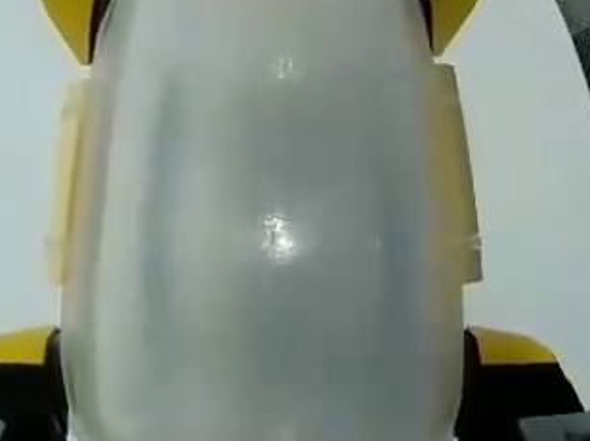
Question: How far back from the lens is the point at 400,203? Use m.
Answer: 0.128 metres

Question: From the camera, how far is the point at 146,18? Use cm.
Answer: 13.3 centimetres

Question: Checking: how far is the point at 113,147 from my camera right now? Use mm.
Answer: 129 millimetres

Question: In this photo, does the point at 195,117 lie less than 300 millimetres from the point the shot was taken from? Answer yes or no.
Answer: yes

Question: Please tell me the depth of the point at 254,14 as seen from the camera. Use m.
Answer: 0.137 metres

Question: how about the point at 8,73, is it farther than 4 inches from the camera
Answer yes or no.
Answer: yes

